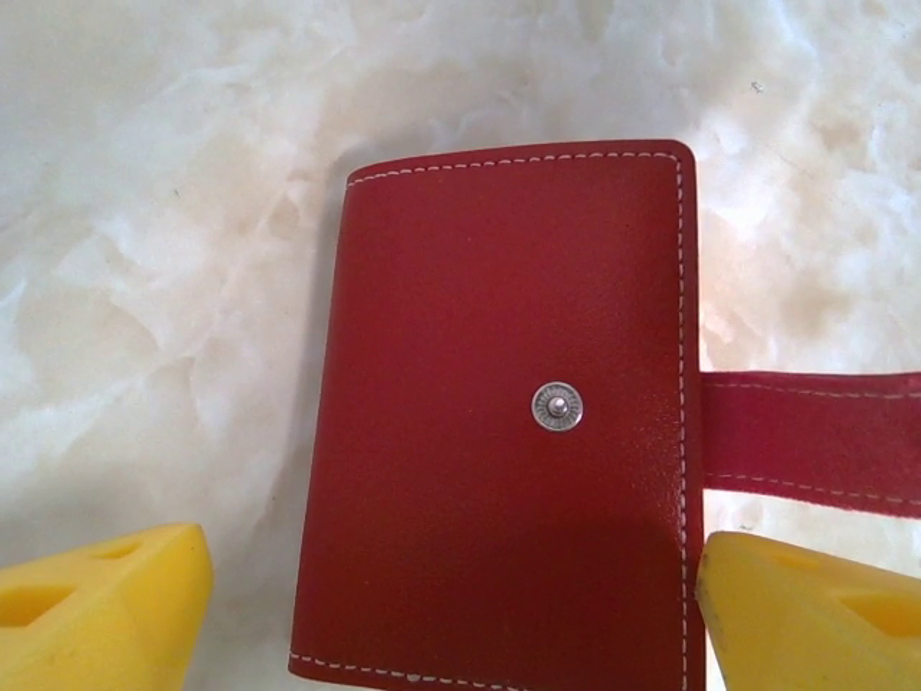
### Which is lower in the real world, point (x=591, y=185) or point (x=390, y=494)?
point (x=390, y=494)

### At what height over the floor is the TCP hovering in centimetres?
3.6

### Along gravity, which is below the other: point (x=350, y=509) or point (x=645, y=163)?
point (x=350, y=509)

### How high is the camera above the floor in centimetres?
12.9

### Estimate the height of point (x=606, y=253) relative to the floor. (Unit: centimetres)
4.3

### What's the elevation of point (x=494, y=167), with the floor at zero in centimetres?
3.3

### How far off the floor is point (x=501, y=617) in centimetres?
3.3

